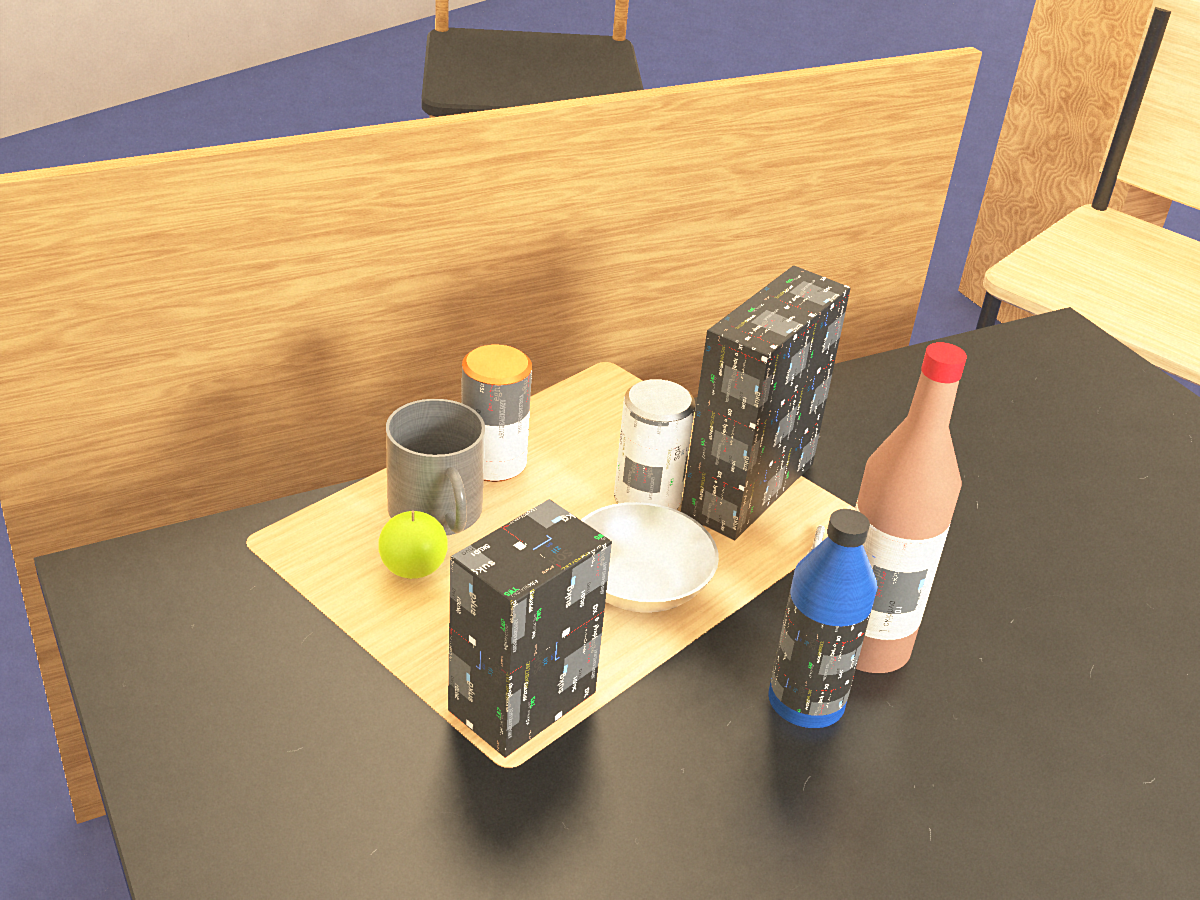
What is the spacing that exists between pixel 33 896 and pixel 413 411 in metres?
0.897

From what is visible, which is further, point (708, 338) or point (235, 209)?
point (235, 209)

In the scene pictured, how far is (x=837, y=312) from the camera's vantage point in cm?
127.6

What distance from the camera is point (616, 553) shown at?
1258 millimetres

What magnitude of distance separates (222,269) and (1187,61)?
5.428 feet

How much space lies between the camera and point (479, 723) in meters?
1.071

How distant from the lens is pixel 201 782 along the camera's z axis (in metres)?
1.026

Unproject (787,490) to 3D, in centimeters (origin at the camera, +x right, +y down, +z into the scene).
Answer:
(18.7, 4.0, 136.6)

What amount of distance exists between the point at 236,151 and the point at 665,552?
58.7 centimetres

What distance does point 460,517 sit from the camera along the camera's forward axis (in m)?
1.214

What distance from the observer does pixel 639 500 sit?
4.255ft

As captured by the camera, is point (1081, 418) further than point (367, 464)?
No

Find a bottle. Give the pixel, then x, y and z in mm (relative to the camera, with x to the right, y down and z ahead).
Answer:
(824, 625), at (172, 134, 1049)

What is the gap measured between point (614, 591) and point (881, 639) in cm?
23.7

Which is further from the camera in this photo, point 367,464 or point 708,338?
point 367,464

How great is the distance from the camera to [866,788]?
1.070 metres

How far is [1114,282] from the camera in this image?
88.07 inches

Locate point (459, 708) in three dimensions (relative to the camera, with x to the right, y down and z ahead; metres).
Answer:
(-0.111, 0.205, 1.084)

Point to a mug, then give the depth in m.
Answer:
(436, 476), 1.226 m
